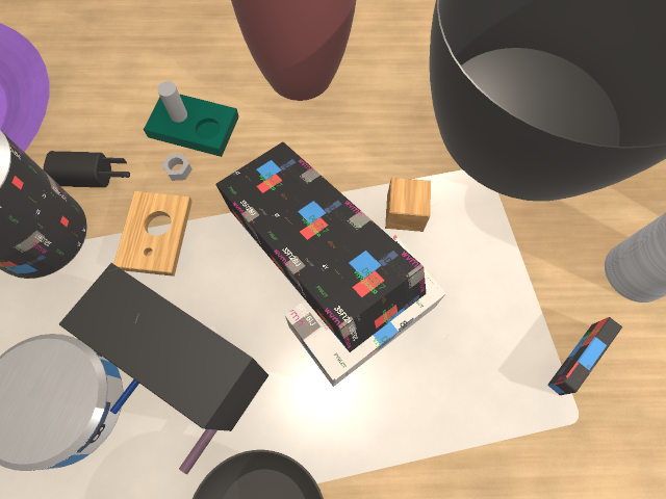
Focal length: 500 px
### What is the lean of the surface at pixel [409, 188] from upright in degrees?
90

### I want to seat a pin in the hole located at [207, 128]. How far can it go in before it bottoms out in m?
0.005

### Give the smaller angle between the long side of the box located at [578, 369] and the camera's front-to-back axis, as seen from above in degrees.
41

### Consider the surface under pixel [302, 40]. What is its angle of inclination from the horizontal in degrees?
86

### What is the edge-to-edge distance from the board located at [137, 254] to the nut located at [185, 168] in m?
0.017

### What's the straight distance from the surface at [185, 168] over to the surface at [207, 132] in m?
0.040

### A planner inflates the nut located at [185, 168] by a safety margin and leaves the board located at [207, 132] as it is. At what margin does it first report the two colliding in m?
0.011

